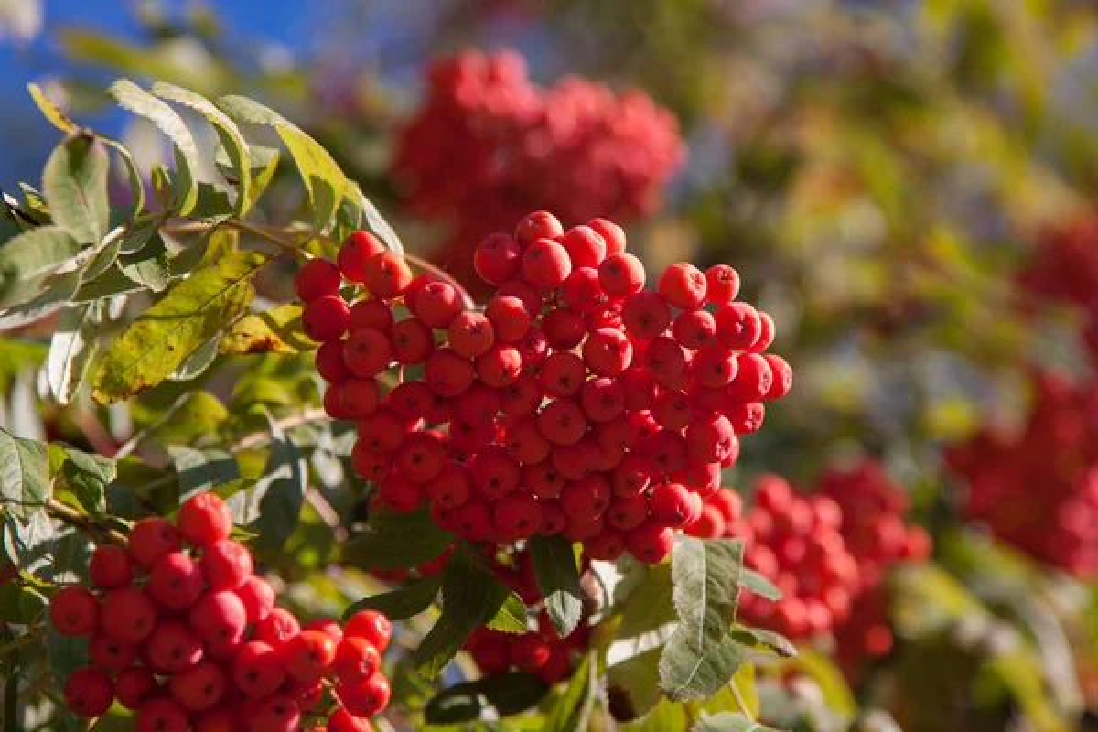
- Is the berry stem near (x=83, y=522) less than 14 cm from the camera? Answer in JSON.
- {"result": false}
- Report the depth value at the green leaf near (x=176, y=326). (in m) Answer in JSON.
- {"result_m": 0.341}
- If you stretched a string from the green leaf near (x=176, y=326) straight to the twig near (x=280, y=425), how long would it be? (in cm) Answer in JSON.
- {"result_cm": 5.7}
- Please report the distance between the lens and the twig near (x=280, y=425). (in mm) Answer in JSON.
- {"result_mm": 393}
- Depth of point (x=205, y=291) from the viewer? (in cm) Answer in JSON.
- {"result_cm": 34.2}
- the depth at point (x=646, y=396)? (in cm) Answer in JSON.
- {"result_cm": 33.8}
